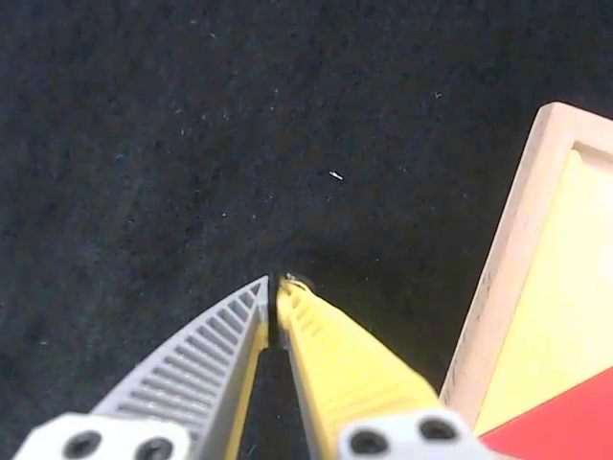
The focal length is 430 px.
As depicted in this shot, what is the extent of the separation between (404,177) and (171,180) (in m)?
0.074

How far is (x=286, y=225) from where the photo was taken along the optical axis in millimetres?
138

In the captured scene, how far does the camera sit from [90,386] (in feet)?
0.453

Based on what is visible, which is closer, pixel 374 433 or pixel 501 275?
pixel 374 433

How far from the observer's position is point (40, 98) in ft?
0.441

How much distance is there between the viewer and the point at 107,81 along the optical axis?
135 millimetres

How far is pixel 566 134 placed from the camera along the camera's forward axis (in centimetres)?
13.3

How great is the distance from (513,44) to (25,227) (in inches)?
6.44

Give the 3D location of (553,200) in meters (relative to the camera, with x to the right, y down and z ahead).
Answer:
(0.080, -0.007, 0.136)

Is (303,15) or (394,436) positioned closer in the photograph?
(394,436)

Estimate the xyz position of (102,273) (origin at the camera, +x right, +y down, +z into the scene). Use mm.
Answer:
(-61, 15, 137)

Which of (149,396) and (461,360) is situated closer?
(149,396)

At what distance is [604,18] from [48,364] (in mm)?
209

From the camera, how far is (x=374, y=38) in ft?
0.451

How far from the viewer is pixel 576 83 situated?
0.458ft

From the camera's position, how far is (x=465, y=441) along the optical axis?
0.071 m

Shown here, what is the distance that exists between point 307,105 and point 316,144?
12 mm

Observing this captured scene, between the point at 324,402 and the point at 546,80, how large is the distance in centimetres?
12.3

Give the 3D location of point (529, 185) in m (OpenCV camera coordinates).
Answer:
(0.071, -0.012, 0.134)

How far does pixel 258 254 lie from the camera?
0.138 metres

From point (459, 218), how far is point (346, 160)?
0.134 feet
